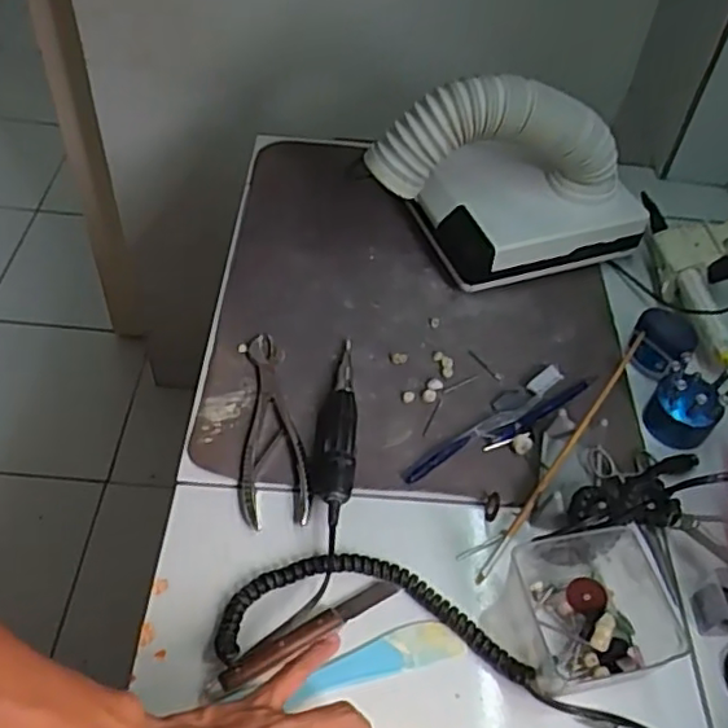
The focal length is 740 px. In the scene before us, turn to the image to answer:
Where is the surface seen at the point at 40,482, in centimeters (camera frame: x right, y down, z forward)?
(-66.0, 24.2, 151.9)

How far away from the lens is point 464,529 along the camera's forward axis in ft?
1.950

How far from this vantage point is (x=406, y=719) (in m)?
0.508

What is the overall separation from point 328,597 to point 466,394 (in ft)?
0.762

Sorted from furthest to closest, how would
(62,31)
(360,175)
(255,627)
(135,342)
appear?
1. (135,342)
2. (62,31)
3. (360,175)
4. (255,627)

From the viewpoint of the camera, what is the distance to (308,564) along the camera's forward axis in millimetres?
563

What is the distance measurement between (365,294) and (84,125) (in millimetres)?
974

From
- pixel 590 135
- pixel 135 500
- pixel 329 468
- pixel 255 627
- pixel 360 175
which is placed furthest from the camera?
pixel 135 500

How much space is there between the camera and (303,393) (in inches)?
26.43

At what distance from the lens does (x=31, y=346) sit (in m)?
1.804

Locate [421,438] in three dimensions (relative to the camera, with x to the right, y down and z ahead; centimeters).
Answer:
(5.0, 6.5, 65.1)

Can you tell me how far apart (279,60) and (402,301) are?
62.4 cm

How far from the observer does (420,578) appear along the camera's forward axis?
0.561 m

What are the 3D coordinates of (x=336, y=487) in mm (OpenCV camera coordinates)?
(-22, 98, 589)

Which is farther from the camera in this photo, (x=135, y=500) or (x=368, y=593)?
(x=135, y=500)

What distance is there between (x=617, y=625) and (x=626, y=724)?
0.066 metres

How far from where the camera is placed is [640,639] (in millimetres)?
548

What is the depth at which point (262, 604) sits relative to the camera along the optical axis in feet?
1.769

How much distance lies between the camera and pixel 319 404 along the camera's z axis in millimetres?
658

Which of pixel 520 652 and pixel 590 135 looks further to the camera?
pixel 590 135

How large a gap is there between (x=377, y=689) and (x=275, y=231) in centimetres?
47.5

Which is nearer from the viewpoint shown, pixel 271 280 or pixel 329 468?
pixel 329 468

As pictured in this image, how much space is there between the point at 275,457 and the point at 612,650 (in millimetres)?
298
